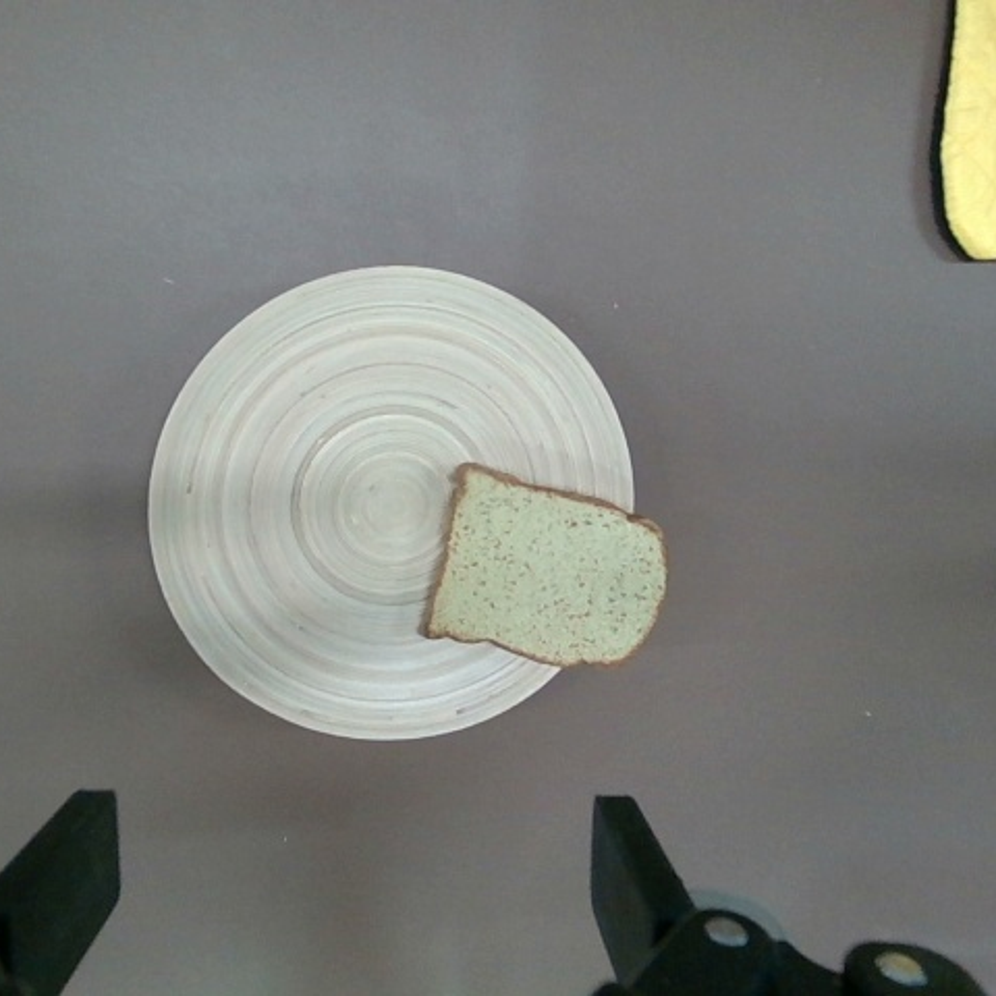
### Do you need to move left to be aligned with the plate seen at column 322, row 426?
Yes

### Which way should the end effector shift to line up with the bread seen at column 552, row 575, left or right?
Right

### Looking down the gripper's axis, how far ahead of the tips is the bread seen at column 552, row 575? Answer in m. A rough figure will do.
0.34m

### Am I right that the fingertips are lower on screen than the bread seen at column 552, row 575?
Yes

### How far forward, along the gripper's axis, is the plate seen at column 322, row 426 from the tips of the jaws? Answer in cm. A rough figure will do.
35cm

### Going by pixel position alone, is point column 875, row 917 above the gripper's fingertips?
No

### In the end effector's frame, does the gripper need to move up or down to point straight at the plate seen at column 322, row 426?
Up

